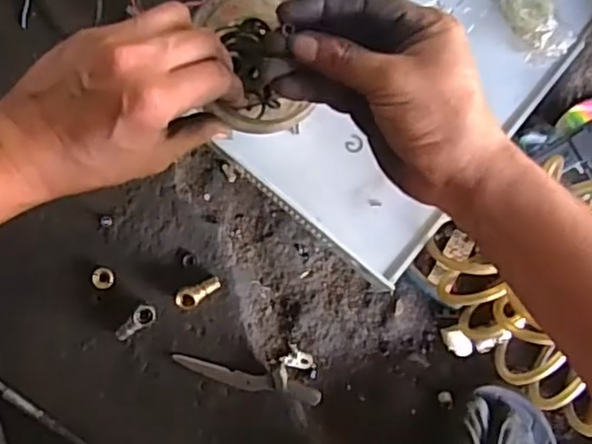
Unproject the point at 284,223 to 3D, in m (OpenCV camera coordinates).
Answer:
(-0.010, 0.001, 0.596)

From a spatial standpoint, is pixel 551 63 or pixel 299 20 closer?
pixel 299 20

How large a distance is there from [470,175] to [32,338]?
448mm

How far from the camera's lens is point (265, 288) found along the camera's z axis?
0.598 metres

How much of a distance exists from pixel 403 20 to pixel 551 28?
0.860 feet

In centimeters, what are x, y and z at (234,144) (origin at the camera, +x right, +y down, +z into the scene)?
(-5.4, -6.8, 55.4)

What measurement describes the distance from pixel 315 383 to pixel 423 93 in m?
0.344

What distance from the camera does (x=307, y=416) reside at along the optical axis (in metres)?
0.594

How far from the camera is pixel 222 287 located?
1.929 feet

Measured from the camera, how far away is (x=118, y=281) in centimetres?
59.3

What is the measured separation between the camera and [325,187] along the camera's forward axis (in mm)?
564

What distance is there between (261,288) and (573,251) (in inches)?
12.79

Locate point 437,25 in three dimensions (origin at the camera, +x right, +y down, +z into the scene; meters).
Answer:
(0.081, -0.113, 0.353)

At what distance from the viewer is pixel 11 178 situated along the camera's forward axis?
34.2cm

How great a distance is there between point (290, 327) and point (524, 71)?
0.324 m

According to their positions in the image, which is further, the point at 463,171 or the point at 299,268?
the point at 299,268

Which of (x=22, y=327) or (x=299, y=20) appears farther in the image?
(x=22, y=327)

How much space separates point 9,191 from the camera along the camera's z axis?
343mm

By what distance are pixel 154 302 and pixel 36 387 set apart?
13.6cm

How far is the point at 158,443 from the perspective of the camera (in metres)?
0.598

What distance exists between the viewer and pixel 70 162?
1.171 feet
